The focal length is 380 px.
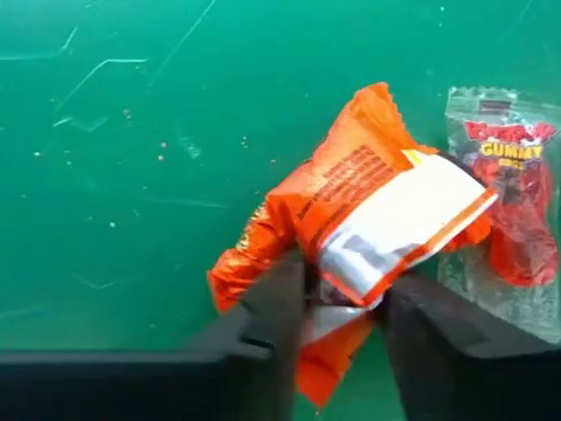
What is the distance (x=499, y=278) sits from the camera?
0.109m

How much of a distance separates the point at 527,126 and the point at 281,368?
98 millimetres

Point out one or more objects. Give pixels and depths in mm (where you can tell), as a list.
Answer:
- orange-red candy (337,200): 91 mm
- clear gummy packet (513,176)

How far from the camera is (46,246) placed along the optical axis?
4.65 inches

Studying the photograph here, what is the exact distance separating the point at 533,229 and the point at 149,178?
115mm

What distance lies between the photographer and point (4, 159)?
0.393 feet

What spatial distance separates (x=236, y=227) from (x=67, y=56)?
74mm

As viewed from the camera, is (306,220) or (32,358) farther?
(306,220)

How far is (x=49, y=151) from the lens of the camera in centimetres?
11.9

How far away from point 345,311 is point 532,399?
5.0 centimetres

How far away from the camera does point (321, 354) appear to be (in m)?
0.094

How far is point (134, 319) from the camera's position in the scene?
0.117 m

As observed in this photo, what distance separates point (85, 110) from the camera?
11.9 cm

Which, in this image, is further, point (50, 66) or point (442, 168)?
point (50, 66)

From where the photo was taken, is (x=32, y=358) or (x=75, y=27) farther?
(x=75, y=27)

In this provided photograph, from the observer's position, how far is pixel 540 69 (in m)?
0.116

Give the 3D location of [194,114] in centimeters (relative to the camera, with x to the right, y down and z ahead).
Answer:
(-2.6, -2.9, 11.8)

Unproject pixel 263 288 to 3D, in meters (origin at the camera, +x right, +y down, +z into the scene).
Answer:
(-0.003, 0.016, 0.081)
